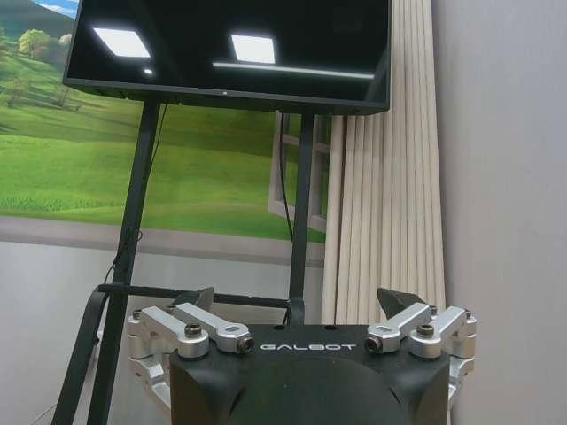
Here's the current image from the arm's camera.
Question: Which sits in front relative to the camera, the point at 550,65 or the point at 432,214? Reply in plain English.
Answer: Closer: the point at 550,65

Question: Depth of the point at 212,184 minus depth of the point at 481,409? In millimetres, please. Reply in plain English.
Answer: by 340 mm

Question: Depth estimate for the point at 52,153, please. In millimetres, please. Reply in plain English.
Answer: I'd say 1204 mm.

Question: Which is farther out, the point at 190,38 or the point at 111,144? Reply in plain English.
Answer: The point at 111,144, I'd say.

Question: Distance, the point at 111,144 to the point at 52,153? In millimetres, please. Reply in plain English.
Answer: It's about 202 mm.

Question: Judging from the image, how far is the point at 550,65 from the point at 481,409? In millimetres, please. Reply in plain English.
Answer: Around 838 mm, point to point.

